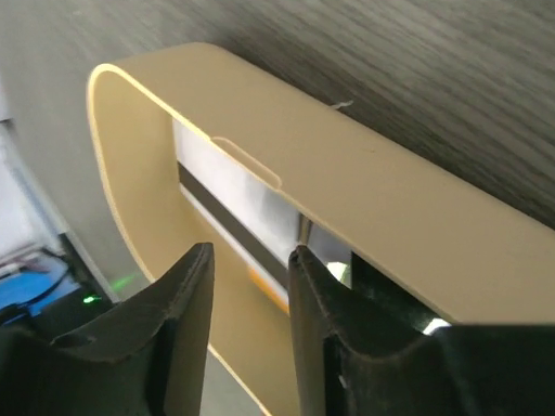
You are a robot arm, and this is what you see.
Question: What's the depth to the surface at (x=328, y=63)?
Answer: About 5.3 inches from the camera.

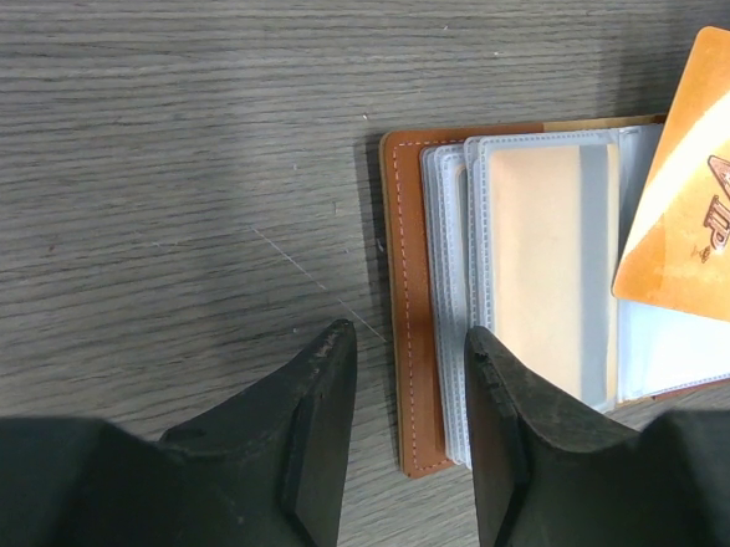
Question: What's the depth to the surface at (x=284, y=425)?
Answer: About 3.2 inches from the camera.

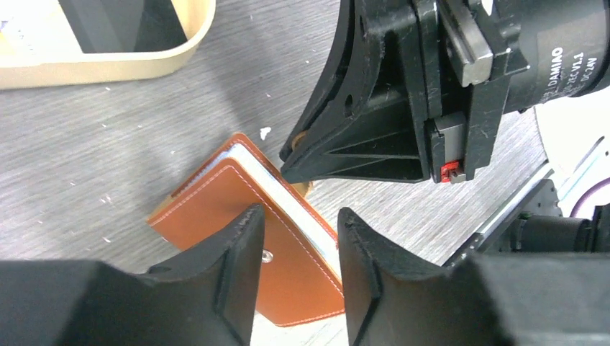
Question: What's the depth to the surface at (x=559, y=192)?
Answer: About 16.8 inches from the camera.

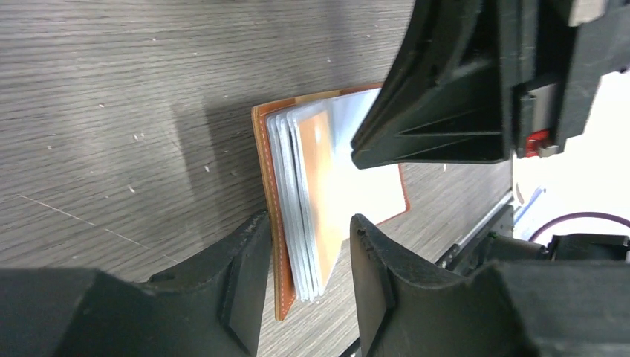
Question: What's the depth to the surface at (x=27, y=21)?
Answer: About 4.3 inches from the camera.

